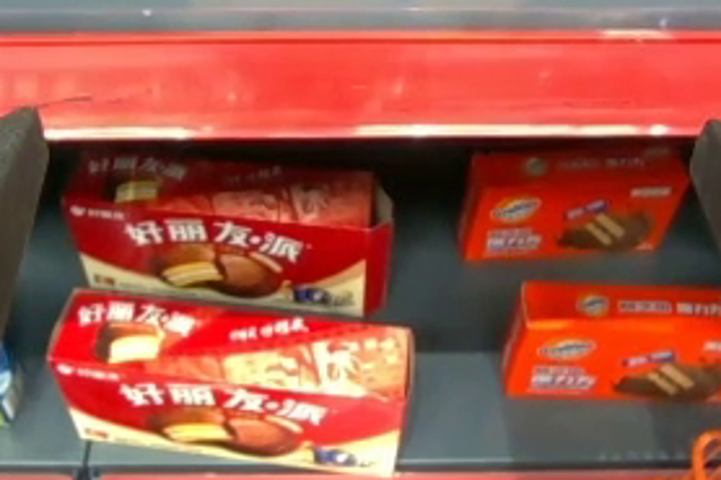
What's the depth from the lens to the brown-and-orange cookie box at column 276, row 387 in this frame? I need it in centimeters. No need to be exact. 51
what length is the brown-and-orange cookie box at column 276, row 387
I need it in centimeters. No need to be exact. 22
